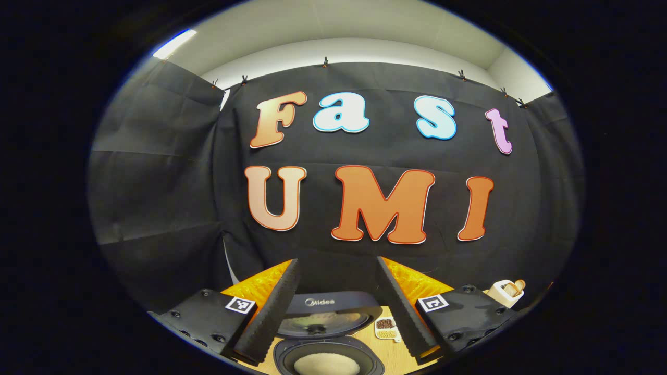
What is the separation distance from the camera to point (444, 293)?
0.209 ft

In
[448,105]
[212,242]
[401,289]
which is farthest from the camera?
[212,242]

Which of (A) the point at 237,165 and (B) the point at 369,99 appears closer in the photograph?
(B) the point at 369,99

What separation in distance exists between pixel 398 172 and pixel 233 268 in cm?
107.7

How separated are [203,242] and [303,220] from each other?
583mm

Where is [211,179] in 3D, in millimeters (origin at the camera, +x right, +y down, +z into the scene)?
(-682, -70, 736)

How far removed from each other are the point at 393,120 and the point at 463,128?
291mm

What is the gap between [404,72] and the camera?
0.51m

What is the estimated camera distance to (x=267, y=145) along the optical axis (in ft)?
2.19

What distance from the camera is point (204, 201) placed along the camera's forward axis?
0.67 meters

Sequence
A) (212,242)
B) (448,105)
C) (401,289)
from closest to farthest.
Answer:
(401,289), (448,105), (212,242)

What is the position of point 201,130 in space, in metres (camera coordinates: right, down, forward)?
(-0.737, -0.372, 0.640)

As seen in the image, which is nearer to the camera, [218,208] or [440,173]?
[440,173]

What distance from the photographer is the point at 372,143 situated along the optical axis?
1.814 ft

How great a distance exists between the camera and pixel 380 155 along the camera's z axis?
0.54 meters

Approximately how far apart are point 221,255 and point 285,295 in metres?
0.97

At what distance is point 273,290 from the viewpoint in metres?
0.09

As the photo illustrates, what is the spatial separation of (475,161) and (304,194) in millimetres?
678

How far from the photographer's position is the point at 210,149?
724 millimetres

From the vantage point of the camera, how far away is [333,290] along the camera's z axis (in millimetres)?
603

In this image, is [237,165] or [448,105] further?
[237,165]

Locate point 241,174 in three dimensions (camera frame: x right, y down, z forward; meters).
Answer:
(-0.475, -0.094, 0.745)

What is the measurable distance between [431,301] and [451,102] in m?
0.76
